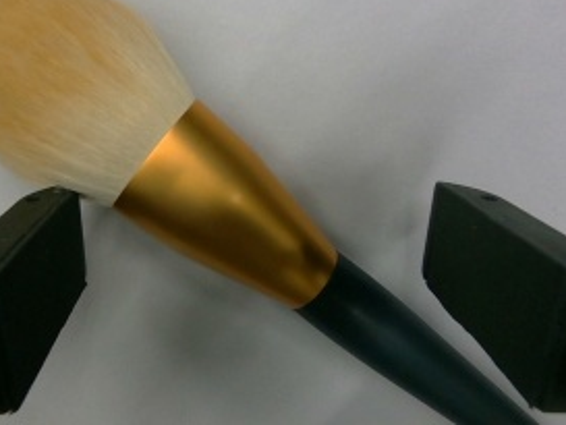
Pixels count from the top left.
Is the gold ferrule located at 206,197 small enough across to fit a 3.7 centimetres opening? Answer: Yes.
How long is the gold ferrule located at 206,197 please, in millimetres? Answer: 43
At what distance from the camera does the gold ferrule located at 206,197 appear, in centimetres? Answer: 8.4
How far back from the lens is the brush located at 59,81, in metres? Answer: 0.080
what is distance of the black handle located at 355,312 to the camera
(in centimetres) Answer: 9.3
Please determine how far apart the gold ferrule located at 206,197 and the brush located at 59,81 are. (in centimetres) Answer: 3.4
